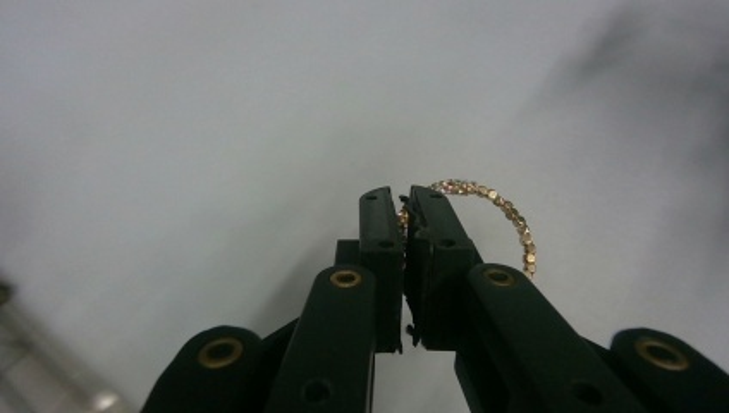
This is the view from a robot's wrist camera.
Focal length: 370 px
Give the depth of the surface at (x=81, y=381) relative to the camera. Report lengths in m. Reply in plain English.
The surface at (x=81, y=381) sits about 0.129 m away.

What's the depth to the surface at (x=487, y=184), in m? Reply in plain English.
Looks like 0.167 m.

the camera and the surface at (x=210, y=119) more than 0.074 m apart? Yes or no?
yes

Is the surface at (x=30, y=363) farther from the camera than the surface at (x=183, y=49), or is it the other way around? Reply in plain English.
The farther one is the surface at (x=183, y=49).

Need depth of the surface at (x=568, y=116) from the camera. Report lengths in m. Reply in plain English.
Looks like 0.185 m.

